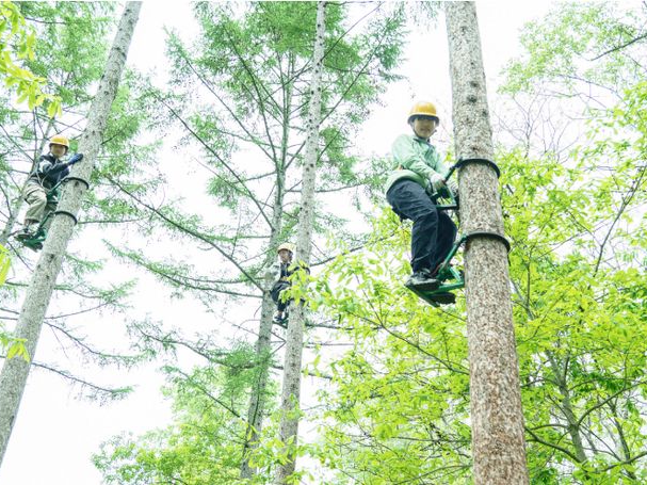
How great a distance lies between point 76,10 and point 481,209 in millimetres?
11048

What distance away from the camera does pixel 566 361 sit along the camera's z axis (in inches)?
185

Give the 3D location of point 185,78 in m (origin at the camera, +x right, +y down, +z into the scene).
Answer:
(-2.51, -2.99, 10.45)

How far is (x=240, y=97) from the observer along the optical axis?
440 inches

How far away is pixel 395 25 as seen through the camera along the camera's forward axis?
32.6 feet

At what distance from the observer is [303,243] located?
749 cm

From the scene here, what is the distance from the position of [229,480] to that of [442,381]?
18.9 ft

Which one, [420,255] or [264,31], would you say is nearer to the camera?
[420,255]

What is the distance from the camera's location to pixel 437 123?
14.9 ft

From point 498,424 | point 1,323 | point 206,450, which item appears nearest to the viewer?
point 498,424

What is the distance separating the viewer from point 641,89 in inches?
194

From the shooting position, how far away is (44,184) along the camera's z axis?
27.6ft

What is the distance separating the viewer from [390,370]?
4994 millimetres

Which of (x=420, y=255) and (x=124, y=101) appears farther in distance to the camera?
(x=124, y=101)

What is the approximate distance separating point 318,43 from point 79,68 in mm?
5917

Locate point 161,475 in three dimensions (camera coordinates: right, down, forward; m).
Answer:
(-2.52, 3.63, 8.92)

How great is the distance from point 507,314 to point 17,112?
38.4ft

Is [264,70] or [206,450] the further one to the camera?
[264,70]

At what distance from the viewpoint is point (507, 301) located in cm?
291

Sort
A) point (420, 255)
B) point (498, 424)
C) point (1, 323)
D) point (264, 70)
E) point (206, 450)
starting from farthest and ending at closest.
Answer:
point (264, 70)
point (206, 450)
point (420, 255)
point (1, 323)
point (498, 424)

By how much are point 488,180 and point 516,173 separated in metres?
2.09

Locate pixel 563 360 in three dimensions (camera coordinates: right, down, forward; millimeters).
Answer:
(2117, 1045, 5094)

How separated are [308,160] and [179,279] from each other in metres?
3.98
